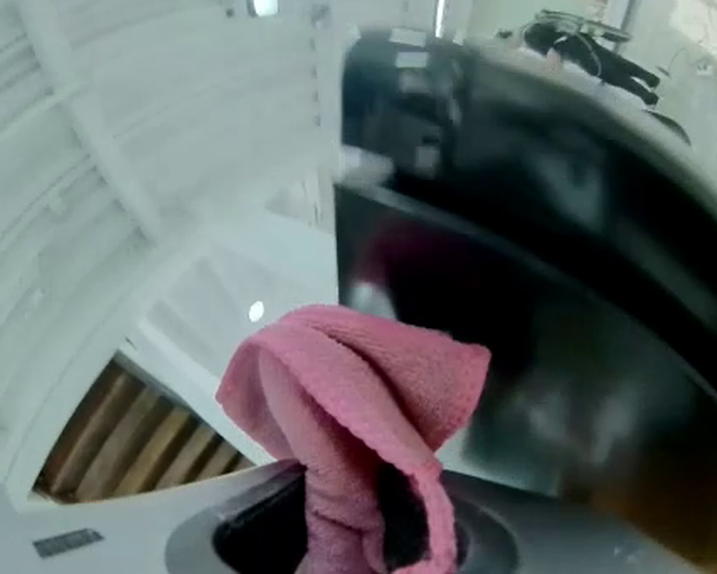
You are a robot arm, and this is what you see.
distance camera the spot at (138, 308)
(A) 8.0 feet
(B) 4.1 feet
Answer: B
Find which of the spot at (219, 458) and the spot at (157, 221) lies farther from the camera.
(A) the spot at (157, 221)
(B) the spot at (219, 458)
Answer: B
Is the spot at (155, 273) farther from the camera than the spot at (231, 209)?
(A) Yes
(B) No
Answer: B
